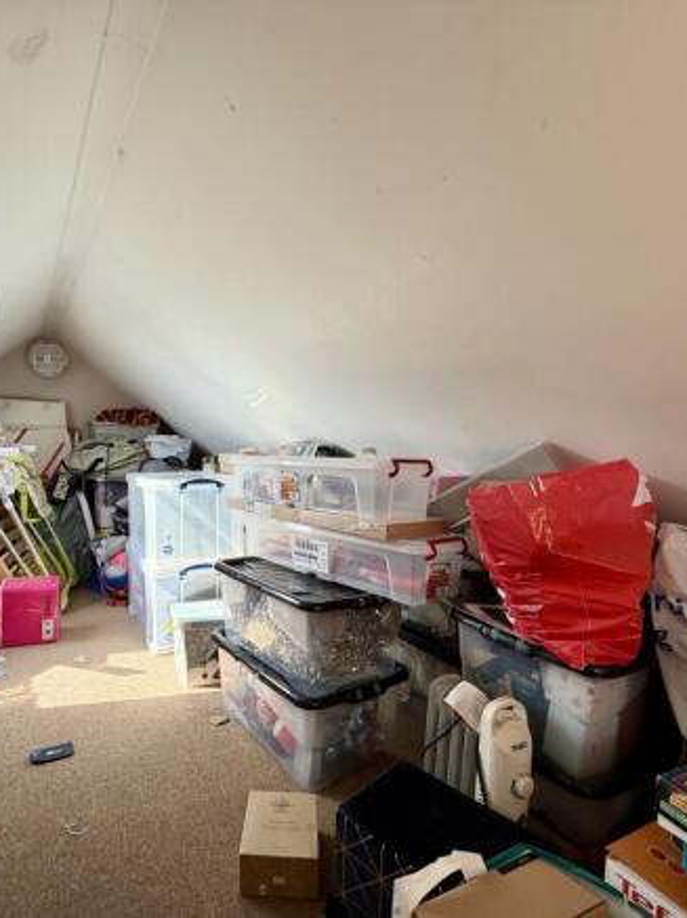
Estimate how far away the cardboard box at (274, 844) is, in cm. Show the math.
Opposite edges: (279, 791), (279, 898)
Actual size ≈ 25.7 cm
Size in the image = 898 - 791 = 107 px
Focal length ≈ 500 px
Distance from the camera = focal length × actual size / size in the image = 500 × 25.7 / 107 = 120.1 cm
